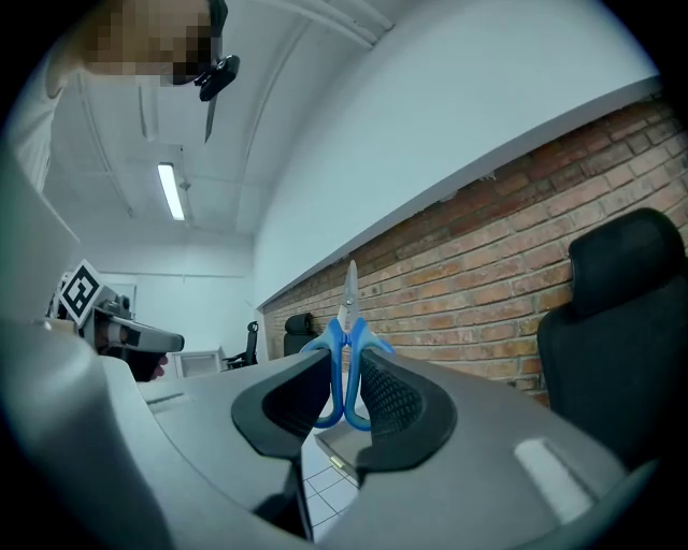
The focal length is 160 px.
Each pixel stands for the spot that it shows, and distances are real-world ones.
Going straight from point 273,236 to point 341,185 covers 1.36 meters.
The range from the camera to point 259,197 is 2.42 meters.
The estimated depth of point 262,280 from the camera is 2.34 meters.
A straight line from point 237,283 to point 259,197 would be 1.83 meters long.
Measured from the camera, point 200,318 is 2.41 meters away.
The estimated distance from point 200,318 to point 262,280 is 1.66 meters.
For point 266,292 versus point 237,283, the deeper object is point 237,283.
